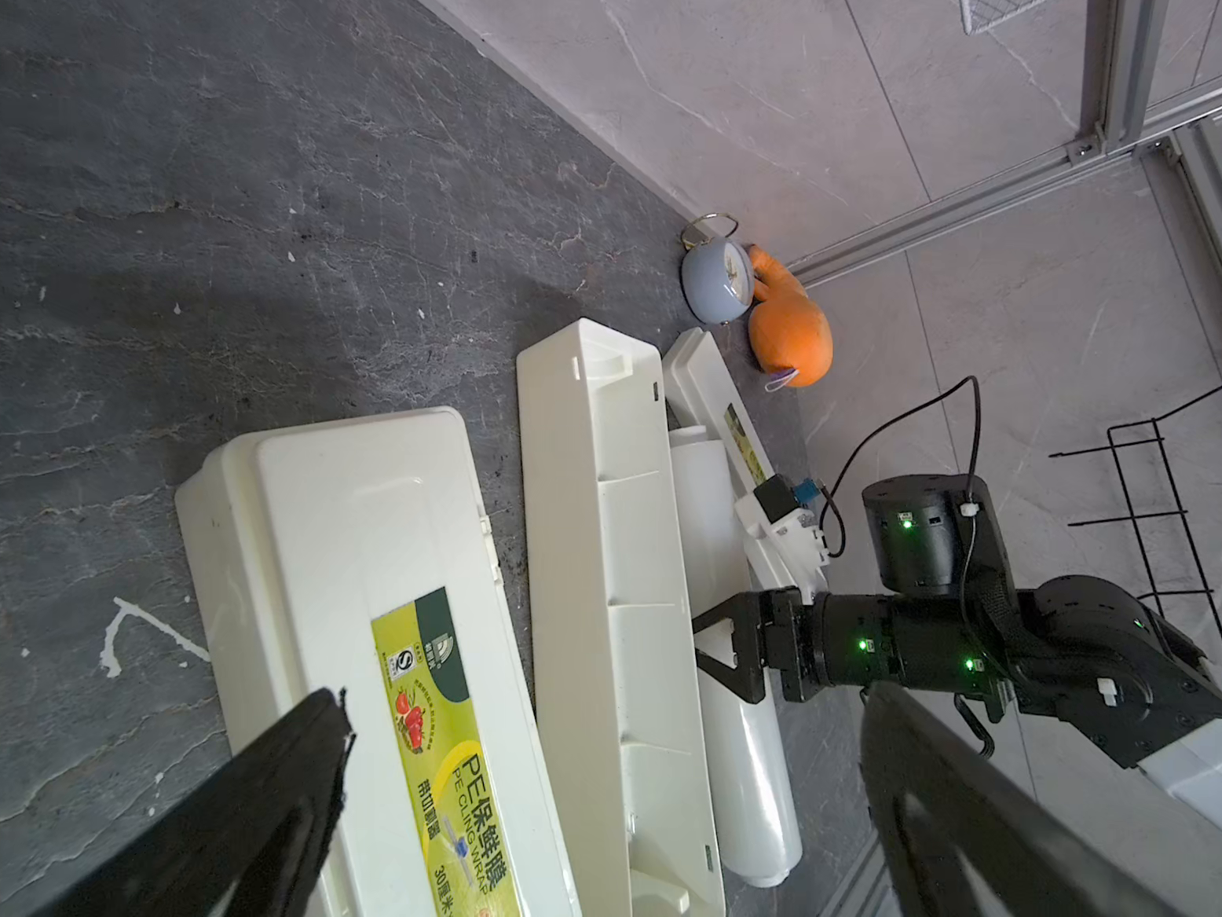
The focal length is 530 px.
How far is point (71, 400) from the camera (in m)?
0.193
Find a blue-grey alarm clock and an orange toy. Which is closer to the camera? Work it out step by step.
Blue-grey alarm clock: pixel (718, 266), depth ≈ 56.5 cm
Orange toy: pixel (786, 325), depth ≈ 66.2 cm
Comparison: 56.5 < 66.2
Answer: blue-grey alarm clock
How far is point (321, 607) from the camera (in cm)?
16.0
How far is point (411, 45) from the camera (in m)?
0.358
